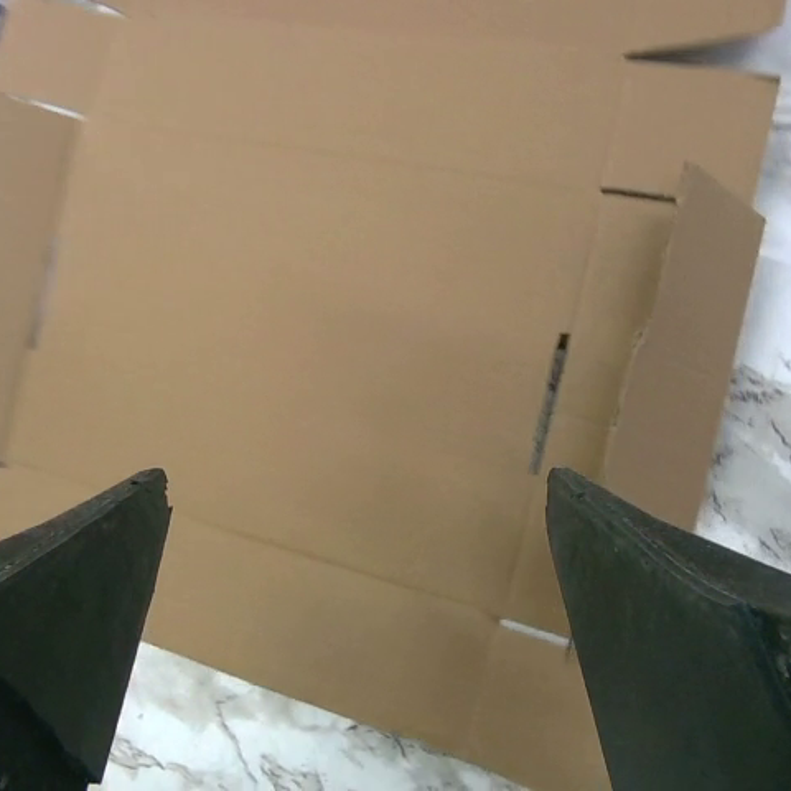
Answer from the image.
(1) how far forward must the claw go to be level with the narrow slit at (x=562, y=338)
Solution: 4.5 inches
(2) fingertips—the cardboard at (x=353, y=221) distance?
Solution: 7.1 inches
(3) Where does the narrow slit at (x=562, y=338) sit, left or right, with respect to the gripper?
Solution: right
